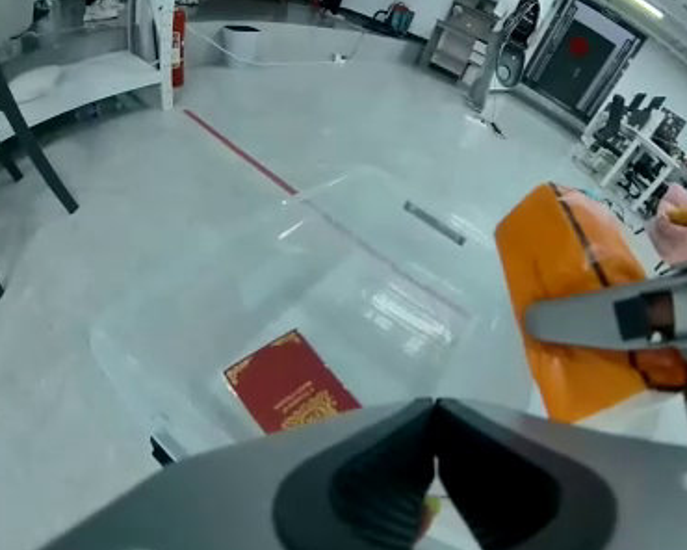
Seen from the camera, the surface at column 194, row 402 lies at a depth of 54.2 cm.
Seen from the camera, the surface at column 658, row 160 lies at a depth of 203.3 cm.
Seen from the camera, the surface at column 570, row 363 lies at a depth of 12.3 cm.
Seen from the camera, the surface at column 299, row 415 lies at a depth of 50.8 cm.
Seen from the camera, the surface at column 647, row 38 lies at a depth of 208.7 cm.
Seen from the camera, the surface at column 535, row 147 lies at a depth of 219.5 cm.
